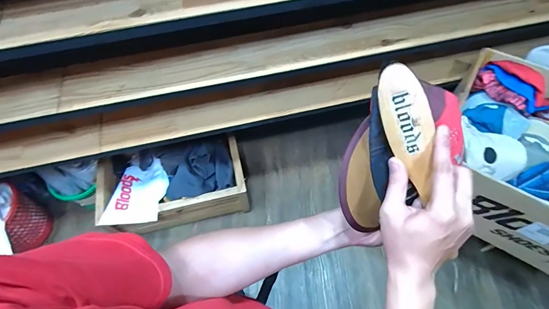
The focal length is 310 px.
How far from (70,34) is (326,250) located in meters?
0.695

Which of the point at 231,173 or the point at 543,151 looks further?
the point at 231,173

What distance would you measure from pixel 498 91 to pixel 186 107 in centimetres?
102.9

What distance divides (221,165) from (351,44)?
29.93 inches

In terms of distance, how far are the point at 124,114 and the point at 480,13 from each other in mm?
1260

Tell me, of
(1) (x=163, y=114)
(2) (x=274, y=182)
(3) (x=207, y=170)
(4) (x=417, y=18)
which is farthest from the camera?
(2) (x=274, y=182)

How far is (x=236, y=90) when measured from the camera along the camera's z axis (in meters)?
1.099

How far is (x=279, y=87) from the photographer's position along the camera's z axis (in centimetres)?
112.6

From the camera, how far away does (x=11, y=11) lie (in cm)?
71.0

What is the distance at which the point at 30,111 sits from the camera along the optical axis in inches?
33.49

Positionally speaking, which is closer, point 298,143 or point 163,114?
point 163,114

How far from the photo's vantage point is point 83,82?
2.976ft

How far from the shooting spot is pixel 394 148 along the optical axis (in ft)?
1.113

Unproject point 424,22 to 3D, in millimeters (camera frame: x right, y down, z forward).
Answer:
(482, -424, 988)

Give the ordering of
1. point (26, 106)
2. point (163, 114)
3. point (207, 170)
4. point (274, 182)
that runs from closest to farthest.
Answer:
1. point (26, 106)
2. point (163, 114)
3. point (207, 170)
4. point (274, 182)

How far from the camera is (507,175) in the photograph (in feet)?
2.864

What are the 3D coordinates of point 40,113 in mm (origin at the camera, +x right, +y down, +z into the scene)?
(-644, -113, 847)

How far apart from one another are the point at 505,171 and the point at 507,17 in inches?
20.23

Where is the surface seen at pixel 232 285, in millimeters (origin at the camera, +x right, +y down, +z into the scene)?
(-55, 173, 407)

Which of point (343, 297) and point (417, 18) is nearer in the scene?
point (417, 18)

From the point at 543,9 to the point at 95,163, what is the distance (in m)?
1.772

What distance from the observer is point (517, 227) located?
35.87 inches

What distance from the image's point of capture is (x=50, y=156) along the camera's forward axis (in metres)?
1.047
